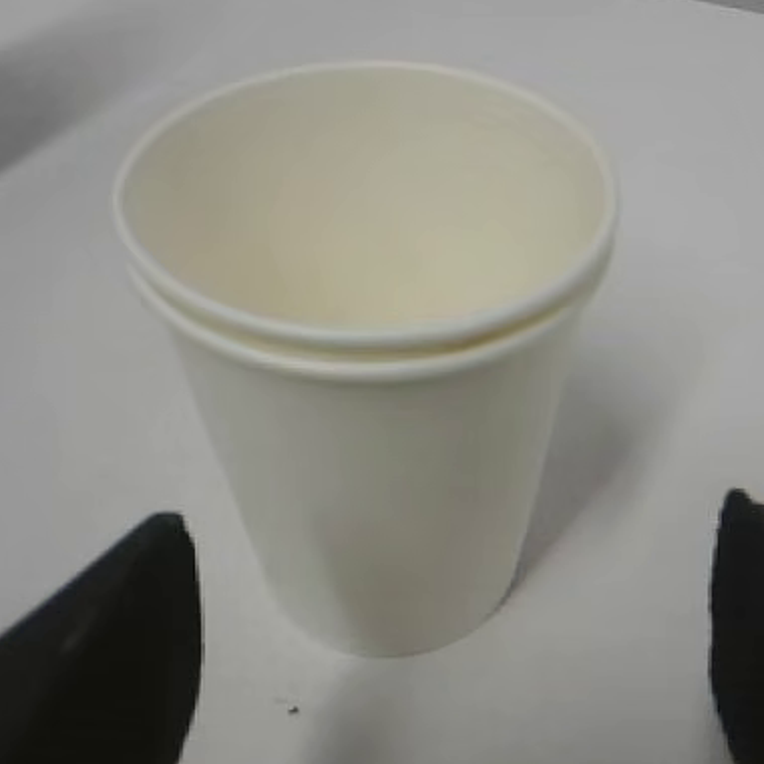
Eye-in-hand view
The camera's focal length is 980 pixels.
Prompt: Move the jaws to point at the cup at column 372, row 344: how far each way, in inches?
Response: 0.4 to the left, 1.0 up

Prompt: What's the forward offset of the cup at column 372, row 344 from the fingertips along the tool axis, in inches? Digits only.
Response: 0.5

